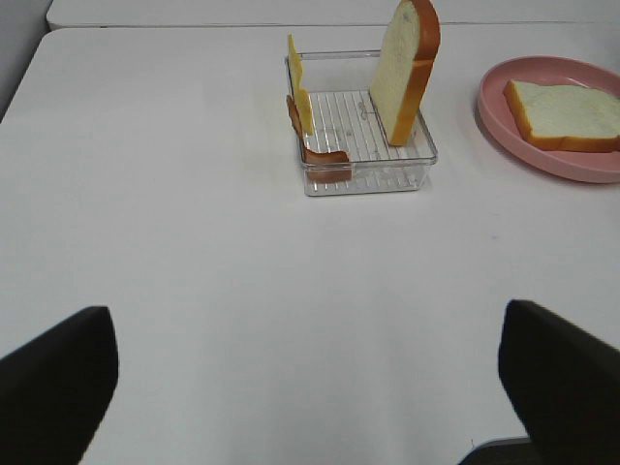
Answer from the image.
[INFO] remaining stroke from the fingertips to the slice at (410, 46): 39.2 cm
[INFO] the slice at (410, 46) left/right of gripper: right
